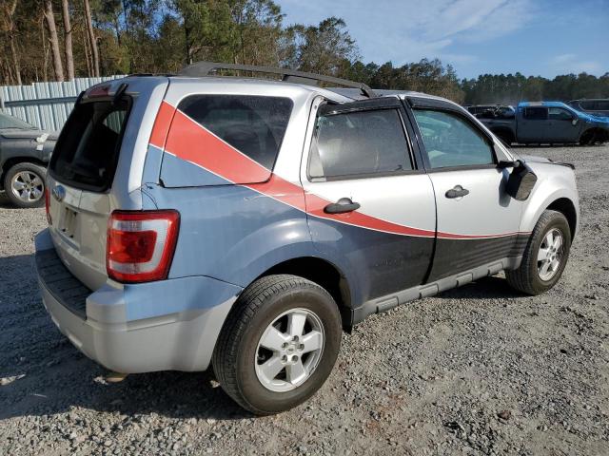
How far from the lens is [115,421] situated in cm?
273

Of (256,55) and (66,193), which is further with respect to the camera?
(256,55)

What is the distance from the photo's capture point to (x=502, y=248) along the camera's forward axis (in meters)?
3.94

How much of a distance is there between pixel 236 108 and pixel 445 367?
212 cm

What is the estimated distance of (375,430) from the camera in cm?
264

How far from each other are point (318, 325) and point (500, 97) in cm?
7063

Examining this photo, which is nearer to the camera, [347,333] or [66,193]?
[66,193]

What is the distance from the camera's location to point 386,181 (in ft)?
10.1

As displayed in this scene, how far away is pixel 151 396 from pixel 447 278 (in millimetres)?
2152

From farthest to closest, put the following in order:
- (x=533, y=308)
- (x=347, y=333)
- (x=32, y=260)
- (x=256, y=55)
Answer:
(x=256, y=55) → (x=32, y=260) → (x=533, y=308) → (x=347, y=333)

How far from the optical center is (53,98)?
15391 mm

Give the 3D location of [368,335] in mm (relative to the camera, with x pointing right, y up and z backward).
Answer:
(482, -810, -3715)

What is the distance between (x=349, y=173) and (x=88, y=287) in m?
1.59

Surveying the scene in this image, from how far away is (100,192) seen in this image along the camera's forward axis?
238cm

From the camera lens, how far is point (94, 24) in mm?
38906

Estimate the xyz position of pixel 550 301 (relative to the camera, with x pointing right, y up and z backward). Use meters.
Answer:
(2.15, -0.64, -4.33)

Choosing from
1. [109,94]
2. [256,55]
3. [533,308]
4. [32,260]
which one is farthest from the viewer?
[256,55]

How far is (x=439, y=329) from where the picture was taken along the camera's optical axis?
383 cm

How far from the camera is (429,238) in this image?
3.32 metres

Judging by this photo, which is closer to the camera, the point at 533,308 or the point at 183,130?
the point at 183,130

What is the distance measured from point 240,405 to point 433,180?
1.88 meters

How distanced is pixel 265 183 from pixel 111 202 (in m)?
0.75

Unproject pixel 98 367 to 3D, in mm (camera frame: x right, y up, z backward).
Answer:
(-1363, -922, -3275)
